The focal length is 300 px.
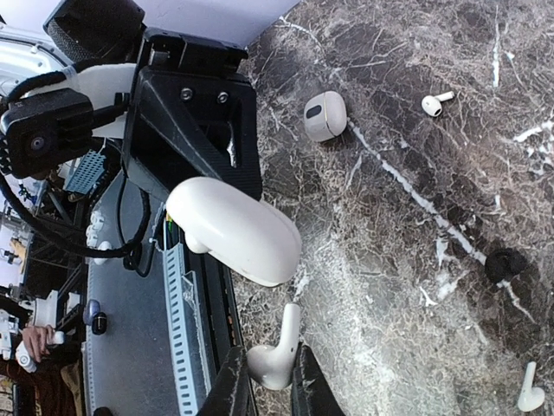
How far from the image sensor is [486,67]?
0.194 meters

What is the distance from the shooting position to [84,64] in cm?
13.0

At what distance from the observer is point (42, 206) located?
2.935 meters

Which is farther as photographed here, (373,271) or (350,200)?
(350,200)

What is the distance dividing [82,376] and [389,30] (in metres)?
0.877

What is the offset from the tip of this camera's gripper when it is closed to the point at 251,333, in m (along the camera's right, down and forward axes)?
(-0.017, 0.070, 0.180)

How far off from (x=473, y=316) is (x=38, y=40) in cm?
45.4

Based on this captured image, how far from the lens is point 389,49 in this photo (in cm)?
27.1

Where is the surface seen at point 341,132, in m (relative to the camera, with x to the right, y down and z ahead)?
(0.070, -0.074, 0.274)

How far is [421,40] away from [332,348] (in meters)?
0.309

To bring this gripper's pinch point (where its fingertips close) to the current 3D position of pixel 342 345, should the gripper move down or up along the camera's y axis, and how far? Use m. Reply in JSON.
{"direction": "down", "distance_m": 0.055}

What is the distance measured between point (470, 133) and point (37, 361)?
0.979m

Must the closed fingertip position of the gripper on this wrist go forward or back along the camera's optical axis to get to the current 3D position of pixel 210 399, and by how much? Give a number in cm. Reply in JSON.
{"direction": "back", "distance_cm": 3.2}

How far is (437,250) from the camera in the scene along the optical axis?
0.620 feet

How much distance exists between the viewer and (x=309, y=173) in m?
0.292

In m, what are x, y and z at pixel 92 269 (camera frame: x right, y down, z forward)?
(-0.431, 0.147, 0.628)

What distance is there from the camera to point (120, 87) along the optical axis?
14.9 centimetres

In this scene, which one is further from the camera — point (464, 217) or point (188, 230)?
point (464, 217)

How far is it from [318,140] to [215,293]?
20.0 centimetres

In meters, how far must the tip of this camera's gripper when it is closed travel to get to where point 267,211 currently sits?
0.052

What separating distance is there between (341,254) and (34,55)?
1.177ft

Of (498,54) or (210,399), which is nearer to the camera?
(210,399)

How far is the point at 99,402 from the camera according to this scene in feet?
1.434

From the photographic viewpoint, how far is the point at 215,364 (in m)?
0.288

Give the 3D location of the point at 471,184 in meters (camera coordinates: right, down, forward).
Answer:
(0.151, -0.018, 0.185)

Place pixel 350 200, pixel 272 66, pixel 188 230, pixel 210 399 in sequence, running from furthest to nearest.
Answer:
1. pixel 272 66
2. pixel 350 200
3. pixel 188 230
4. pixel 210 399

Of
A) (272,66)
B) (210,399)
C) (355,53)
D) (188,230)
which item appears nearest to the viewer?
(210,399)
